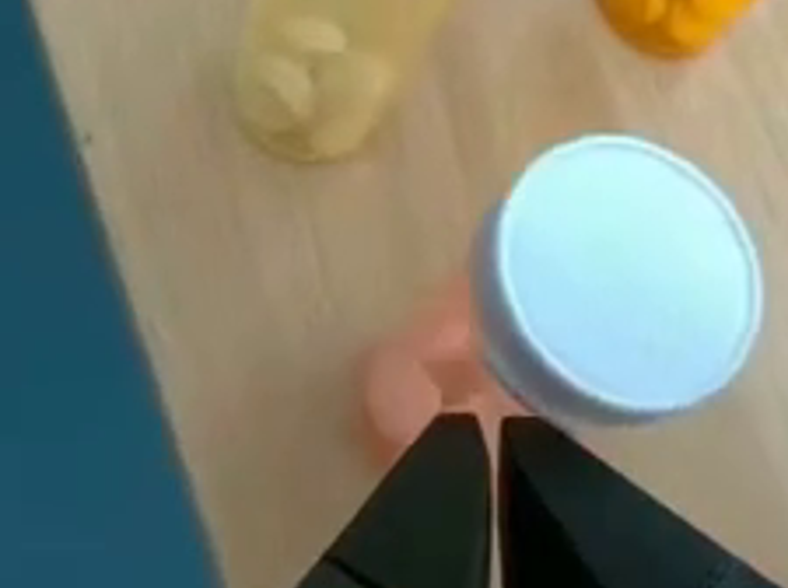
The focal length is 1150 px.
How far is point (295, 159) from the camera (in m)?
0.158
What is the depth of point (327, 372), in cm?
15.1
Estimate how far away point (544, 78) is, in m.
0.175
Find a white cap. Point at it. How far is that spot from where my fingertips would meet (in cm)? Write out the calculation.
Where the fingertips would meet: pixel (515, 476), depth ≈ 10.9 cm
White cap: pixel (614, 292), depth ≈ 9.9 cm
Ahead = object depth - fingertip depth = 9.9 - 10.9 = -1.0 cm
Right of the fingertips ≈ 0.8 cm
Down from the fingertips ≈ -1.8 cm
Straight-line distance = √(ahead² + right² + down²) = √((-1.0)² + 0.8² + (-1.8)²) = 2.2 cm
